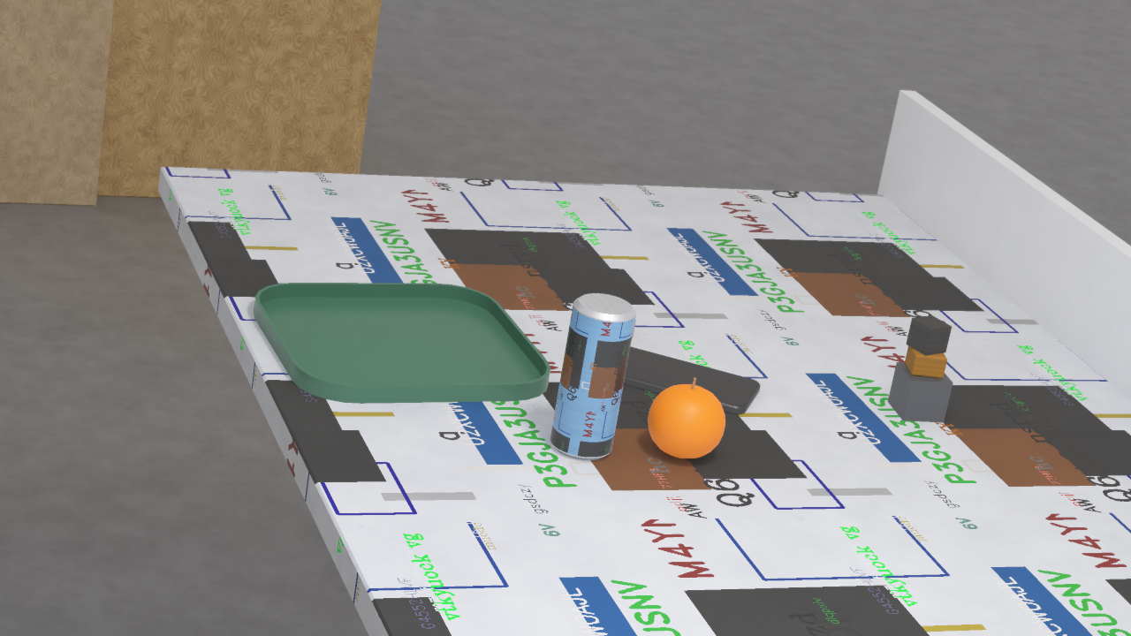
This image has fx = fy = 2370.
Estimate how far from the lens the block at (x=919, y=396) is. Round it.
2.2 m
Estimate how far from the lens the can at (x=592, y=376) is. Round it.
2.0 m
Estimate how far from the lens the phone at (x=679, y=371) is. Round it.
2.2 m
Estimate how far from the lens the spot at pixel (x=842, y=161) is. Round it.
5.4 m
Estimate how far from the lens the tray at (x=399, y=343) is. Round it.
2.2 m
Estimate how far from the lens the spot at pixel (x=702, y=433) is. Round it.
2.0 m
